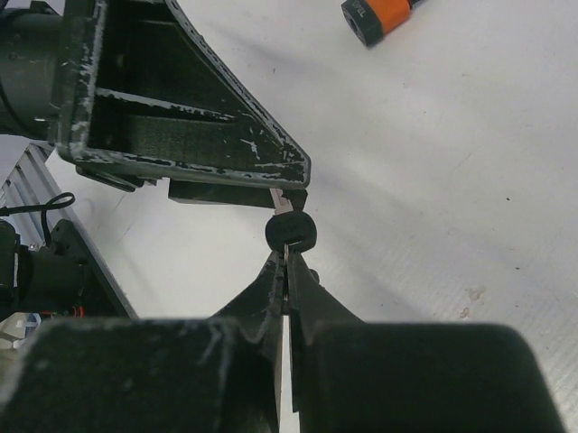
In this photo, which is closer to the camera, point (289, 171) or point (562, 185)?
point (289, 171)

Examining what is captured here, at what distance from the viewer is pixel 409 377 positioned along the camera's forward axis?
1.23 inches

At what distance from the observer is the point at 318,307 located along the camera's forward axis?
88 mm

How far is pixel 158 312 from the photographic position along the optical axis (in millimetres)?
328

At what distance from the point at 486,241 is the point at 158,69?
0.204m

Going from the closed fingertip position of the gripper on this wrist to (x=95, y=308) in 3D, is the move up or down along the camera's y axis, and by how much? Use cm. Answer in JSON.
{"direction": "down", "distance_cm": 7.5}

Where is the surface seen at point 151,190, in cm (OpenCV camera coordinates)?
(-15.2, -3.1, 38.3)

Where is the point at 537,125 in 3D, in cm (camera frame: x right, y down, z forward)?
(15.7, -5.9, 22.1)

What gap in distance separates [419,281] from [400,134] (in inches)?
4.32

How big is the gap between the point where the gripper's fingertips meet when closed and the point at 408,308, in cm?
11.7

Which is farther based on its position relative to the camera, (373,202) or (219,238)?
(219,238)

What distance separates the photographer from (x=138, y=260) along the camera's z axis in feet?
1.185

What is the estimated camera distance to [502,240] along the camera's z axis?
0.696 feet

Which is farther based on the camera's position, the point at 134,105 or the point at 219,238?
the point at 219,238

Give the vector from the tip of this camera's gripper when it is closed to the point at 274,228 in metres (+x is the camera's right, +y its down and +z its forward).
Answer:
(-0.005, -0.014, 0.001)

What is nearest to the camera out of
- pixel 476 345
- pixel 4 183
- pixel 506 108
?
pixel 476 345

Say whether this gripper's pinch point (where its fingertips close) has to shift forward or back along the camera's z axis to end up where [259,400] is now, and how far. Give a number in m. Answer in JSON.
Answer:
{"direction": "back", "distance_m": 0.094}

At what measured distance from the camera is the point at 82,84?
11.7 centimetres

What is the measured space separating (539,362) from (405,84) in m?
0.206

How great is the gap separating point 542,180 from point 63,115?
0.812 ft

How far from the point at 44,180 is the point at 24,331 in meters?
0.216

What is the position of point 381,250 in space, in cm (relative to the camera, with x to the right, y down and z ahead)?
(6.4, 2.2, 24.5)

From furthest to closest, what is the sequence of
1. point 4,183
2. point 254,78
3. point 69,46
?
1. point 4,183
2. point 254,78
3. point 69,46

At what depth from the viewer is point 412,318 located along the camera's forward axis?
224 millimetres

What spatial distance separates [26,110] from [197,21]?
1.134 ft

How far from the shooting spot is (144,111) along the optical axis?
5.06 inches

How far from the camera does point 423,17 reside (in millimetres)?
282
